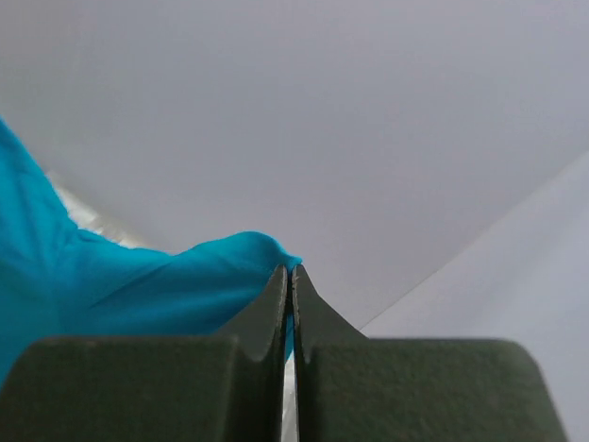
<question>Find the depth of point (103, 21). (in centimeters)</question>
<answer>About 67.0 cm from the camera.</answer>
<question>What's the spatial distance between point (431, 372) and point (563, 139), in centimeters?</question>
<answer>Best guess: 67.7 cm.</answer>
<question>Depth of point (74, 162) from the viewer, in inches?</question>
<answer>Its depth is about 33.5 in.</answer>
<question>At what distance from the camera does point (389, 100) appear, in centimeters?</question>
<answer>About 60.6 cm.</answer>
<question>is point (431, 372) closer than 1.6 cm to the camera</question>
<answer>no</answer>
